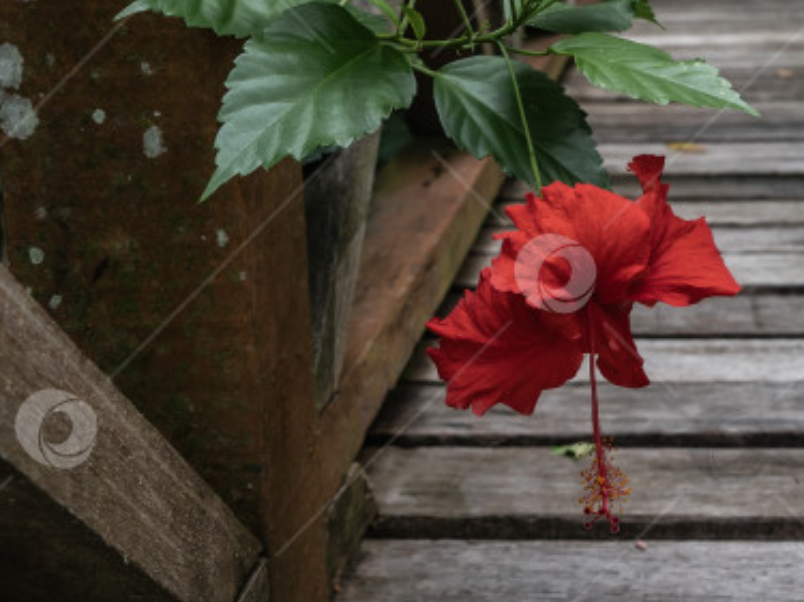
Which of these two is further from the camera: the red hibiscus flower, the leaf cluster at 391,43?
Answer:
the leaf cluster
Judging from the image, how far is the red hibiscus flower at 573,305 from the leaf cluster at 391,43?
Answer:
My estimate is 15.5 cm.
